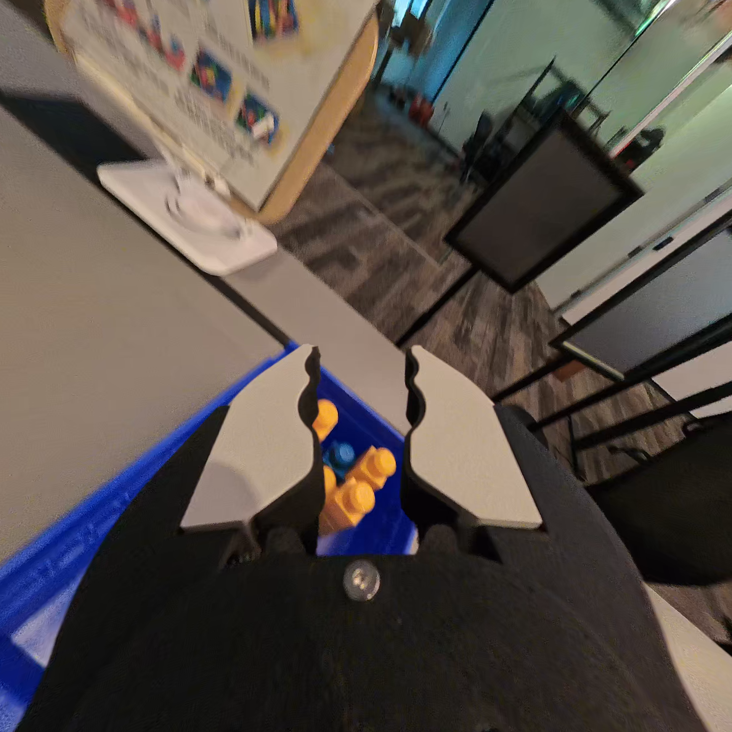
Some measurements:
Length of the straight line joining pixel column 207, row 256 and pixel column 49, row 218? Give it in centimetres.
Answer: Approximately 17.2cm
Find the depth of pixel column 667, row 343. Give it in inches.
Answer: Approximately 24.4in
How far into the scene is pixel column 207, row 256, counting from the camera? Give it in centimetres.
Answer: Approximately 46.4cm
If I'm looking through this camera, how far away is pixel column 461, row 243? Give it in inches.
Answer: Approximately 29.8in
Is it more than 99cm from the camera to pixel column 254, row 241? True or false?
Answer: False
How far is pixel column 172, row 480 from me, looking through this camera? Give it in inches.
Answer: Approximately 2.8in
